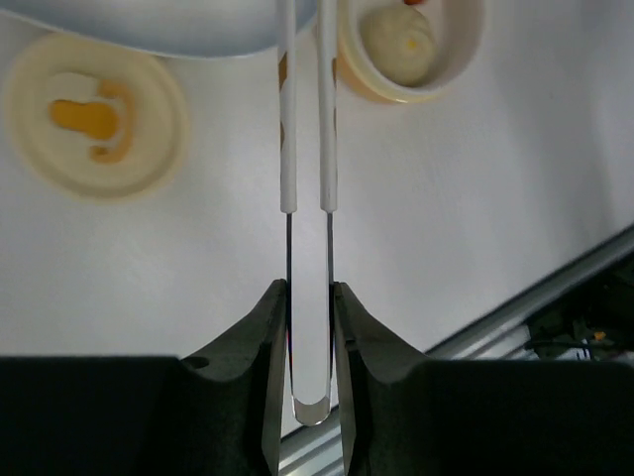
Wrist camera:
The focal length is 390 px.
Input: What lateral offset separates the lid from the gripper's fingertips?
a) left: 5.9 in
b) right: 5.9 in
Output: a) left: 5.9 in
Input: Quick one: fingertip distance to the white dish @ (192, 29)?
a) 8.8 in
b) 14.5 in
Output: a) 8.8 in
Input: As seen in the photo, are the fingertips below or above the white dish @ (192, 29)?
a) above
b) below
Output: b) below
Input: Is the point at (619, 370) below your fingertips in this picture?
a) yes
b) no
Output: a) yes
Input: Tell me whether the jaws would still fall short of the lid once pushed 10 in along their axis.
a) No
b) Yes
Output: a) No
